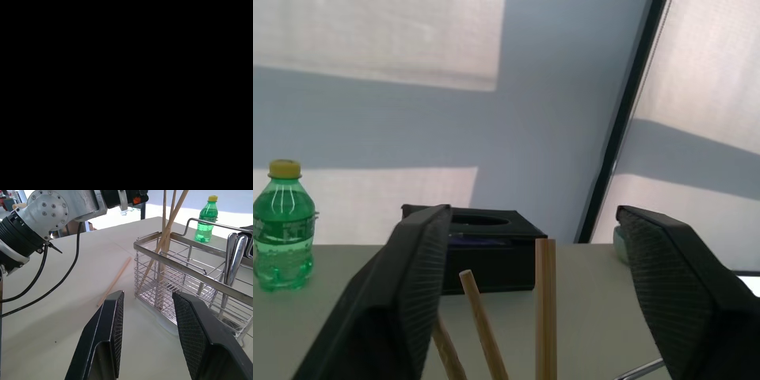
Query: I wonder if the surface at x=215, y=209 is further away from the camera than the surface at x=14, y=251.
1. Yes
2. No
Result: 1
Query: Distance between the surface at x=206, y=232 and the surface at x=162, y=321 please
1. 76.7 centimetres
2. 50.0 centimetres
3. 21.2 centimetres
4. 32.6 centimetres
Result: 2
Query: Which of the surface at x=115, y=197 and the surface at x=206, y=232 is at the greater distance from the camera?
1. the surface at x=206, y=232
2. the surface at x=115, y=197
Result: 1
